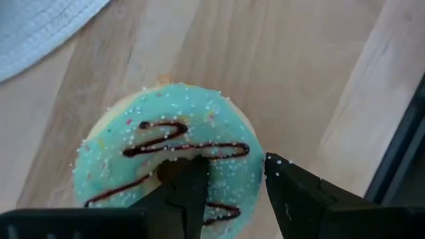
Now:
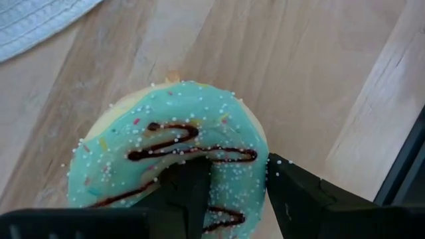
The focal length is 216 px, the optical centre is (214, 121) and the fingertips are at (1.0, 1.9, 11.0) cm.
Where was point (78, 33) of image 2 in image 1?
[76, 46]
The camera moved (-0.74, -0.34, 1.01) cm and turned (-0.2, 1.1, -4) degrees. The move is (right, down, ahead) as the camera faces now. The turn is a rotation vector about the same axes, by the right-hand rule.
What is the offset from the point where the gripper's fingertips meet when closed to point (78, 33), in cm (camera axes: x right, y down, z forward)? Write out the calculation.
In image 1: (76, 46)
Lens distortion: small
With the camera's turn undone = (76, 46) rotated by (0.2, -1.1, 4) degrees = (76, 34)
Shift in x = 76 - 78 = -2 px, too small to triangulate
Estimated depth ≈ 9.0 cm
Right of the camera = (x - centre x) * depth / focal length = (78 - 214) * 9.0 / 216 = -5.7 cm
Down from the camera = (y - centre y) * depth / focal length = (33 - 121) * 9.0 / 216 = -3.7 cm
Offset = (right, down, depth) - fingertips = (-5.7, -3.7, 9.0) - (1.0, 1.9, 11.0) = (-6.7, -5.6, -2.0) cm
Between the fingers? no
